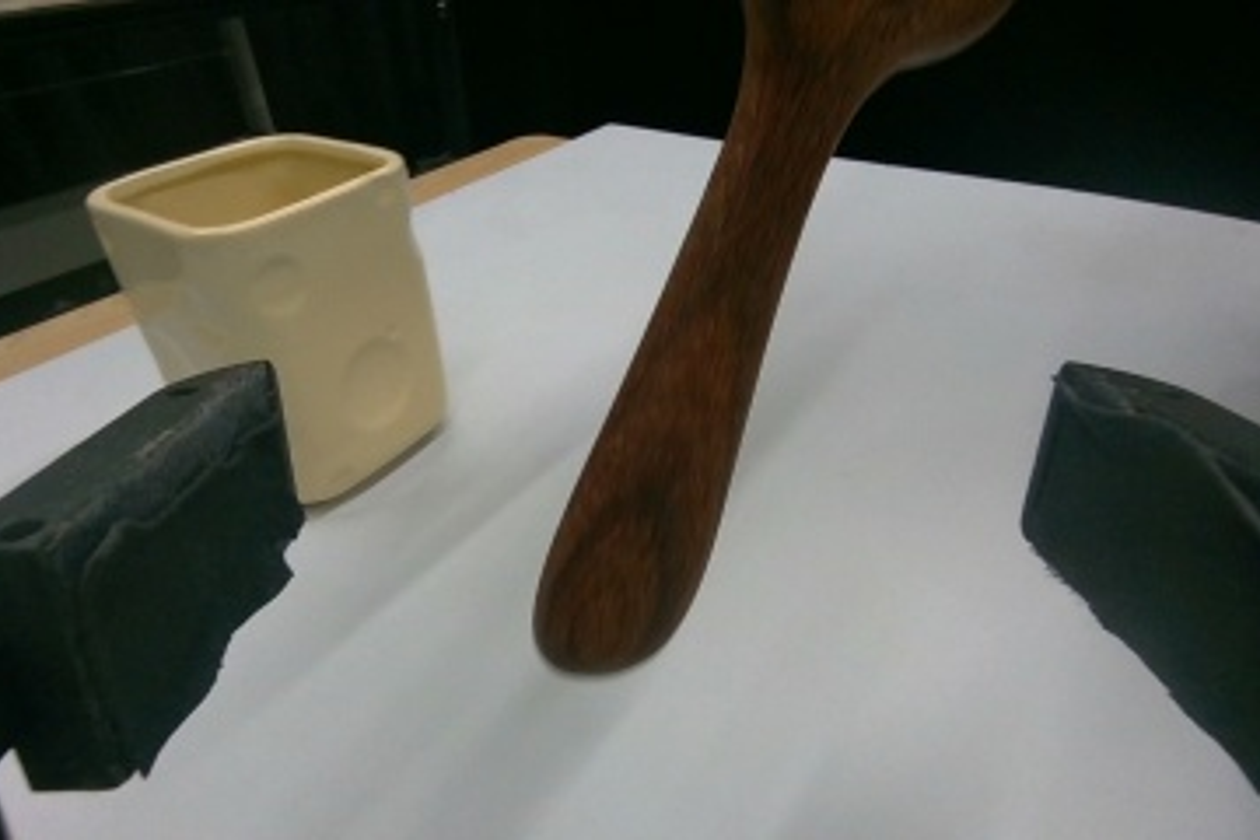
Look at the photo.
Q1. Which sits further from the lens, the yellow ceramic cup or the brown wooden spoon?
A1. The yellow ceramic cup.

